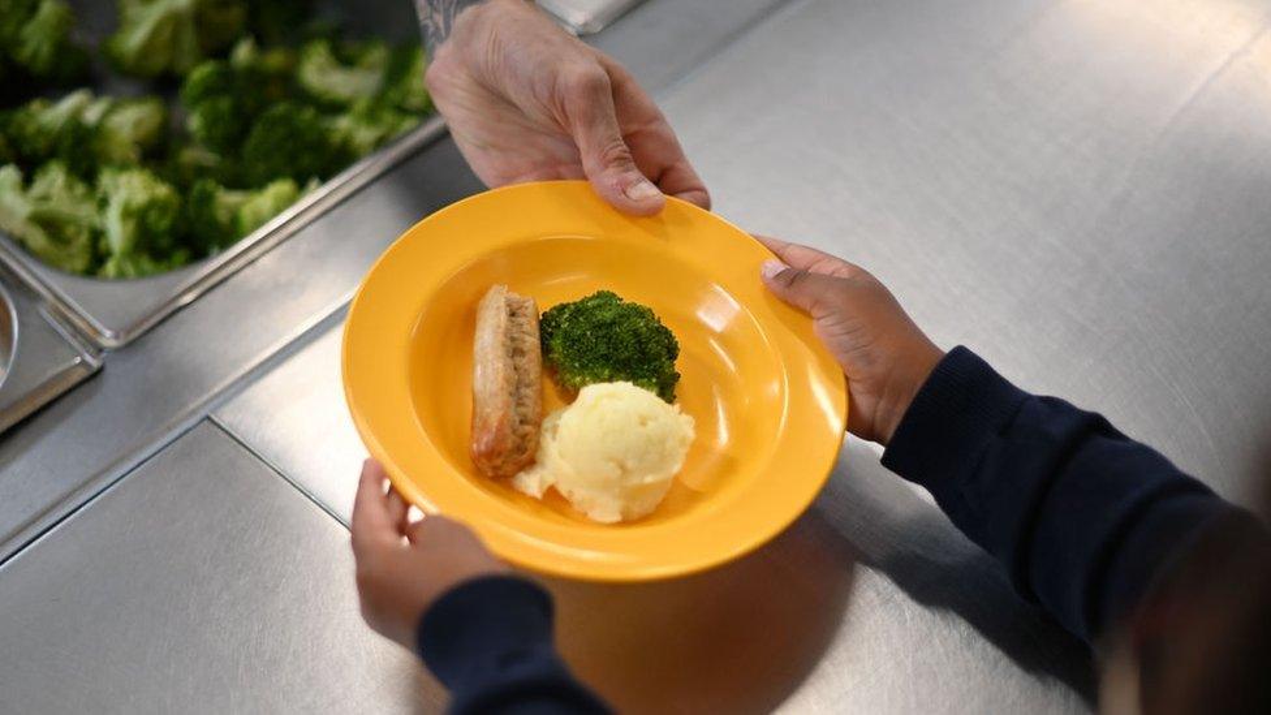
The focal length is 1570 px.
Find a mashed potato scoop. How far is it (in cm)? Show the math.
Location: (610, 452)
Endpoints: (513, 485), (692, 425)
Size in the image = sqrt((692 - 513)^2 + (485 - 425)^2) = 189 px
Real size ≈ 8.1 cm
Depth = focal length * real size / size in the image = 1570 * 8.1 / 189 = 67.3 cm
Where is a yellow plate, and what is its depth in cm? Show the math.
Location: (574, 259)
Endpoints: (352, 306), (840, 443)
Size in the image = sqrt((840 - 352)^2 + (443 - 306)^2) = 507 px
Real size ≈ 23.0 cm
Depth = focal length * real size / size in the image = 1570 * 23.0 / 507 = 71.2 cm
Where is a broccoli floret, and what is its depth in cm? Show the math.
Location: (610, 345)
Endpoints: (541, 327), (673, 361)
Size in the image = sqrt((673 - 541)^2 + (361 - 327)^2) = 136 px
Real size ≈ 6.3 cm
Depth = focal length * real size / size in the image = 1570 * 6.3 / 136 = 72.7 cm
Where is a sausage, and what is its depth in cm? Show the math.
Location: (505, 383)
Endpoints: (504, 477), (507, 287)
Size in the image = sqrt((507 - 504)^2 + (477 - 287)^2) = 190 px
Real size ≈ 8.4 cm
Depth = focal length * real size / size in the image = 1570 * 8.4 / 190 = 69.4 cm
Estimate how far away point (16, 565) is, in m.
0.706
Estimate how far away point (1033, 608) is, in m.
0.707
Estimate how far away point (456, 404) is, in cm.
71.5
